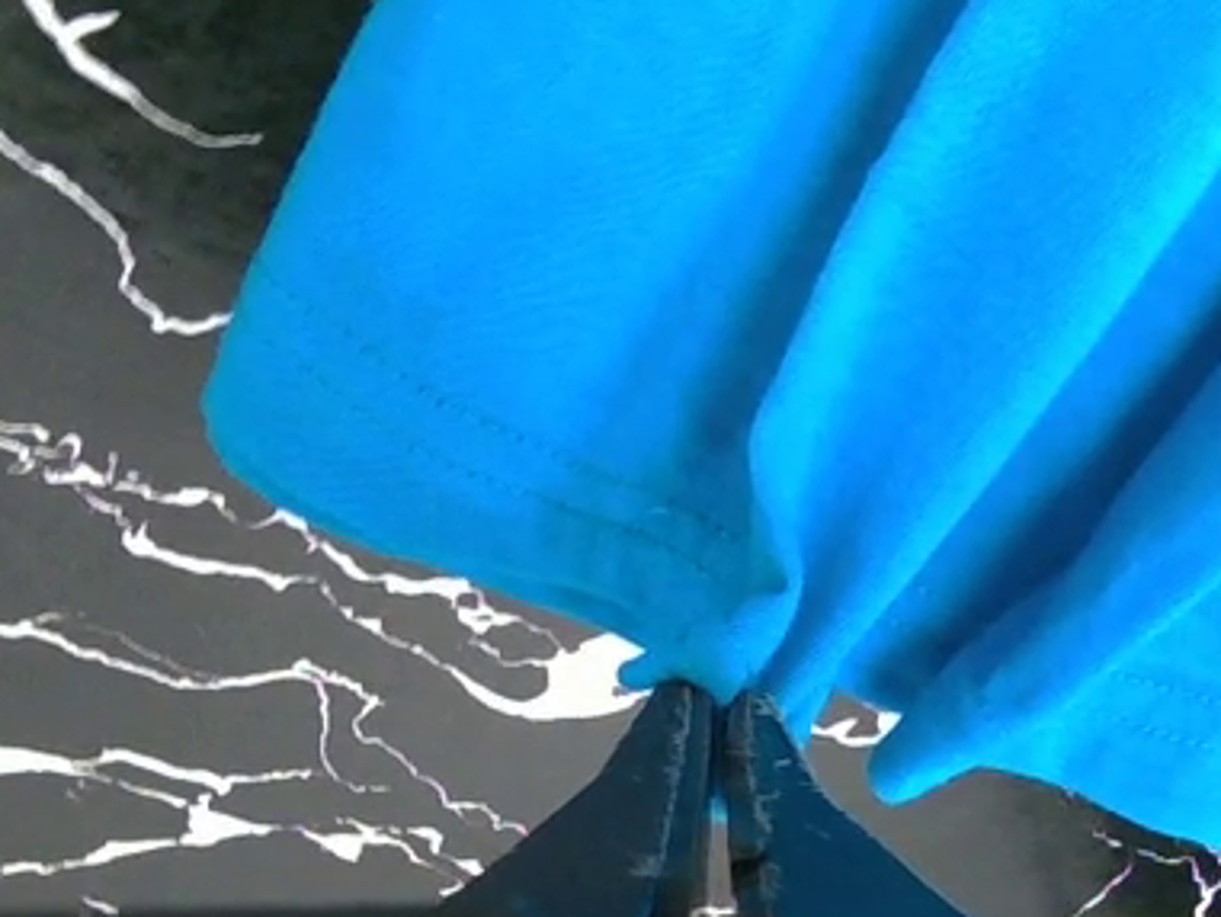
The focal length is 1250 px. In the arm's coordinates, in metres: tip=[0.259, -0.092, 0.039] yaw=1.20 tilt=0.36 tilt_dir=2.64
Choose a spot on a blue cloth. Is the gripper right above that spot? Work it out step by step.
Blue cloth: pixel (1100, 280)
Spot straight below the gripper: (719, 684)
Error right in the picture ~ 0.043 m
Error up in the picture ~ 0.050 m
Picture right, in the arm's axes = (cos(yaw), sin(yaw)) = (cos(1.20), sin(1.20)) = (0.362, 0.932)
Picture up, in the arm's axes = (-sin(yaw), cos(yaw)) = (-0.932, 0.362)
Move = error right * picture right + error up * picture up = 0.043 * (0.362, 0.932) + 0.050 * (-0.932, 0.362) = (-0.031, 0.058) m
Goal = tip + move = (0.259, -0.092) + (-0.031, 0.058) = (0.228, -0.034) m
Length of the move = sqrt((-0.031)**2 + 0.058**2) = 0.066 m
Lined up (within 0.02 m)? 0.066 >= 0.02, so no
